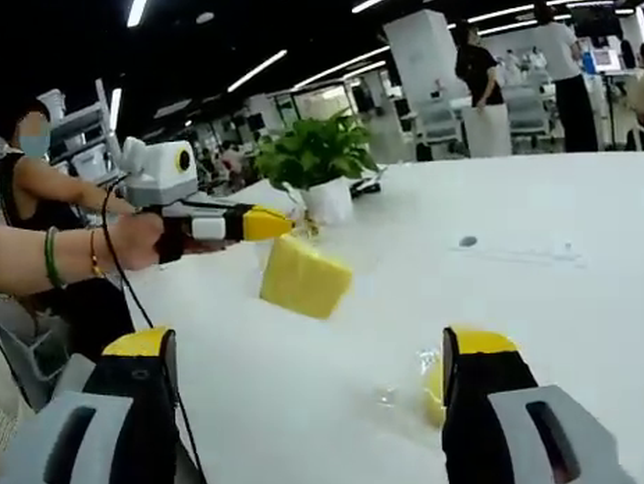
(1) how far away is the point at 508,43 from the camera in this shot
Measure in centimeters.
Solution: 387.4 centimeters.
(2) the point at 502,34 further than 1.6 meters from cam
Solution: Yes.
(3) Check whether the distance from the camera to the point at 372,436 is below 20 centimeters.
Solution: No.
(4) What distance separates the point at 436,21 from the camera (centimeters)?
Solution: 384.0 centimeters.
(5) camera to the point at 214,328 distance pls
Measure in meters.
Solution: 0.558 meters.
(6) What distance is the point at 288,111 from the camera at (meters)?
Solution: 5.156 meters.
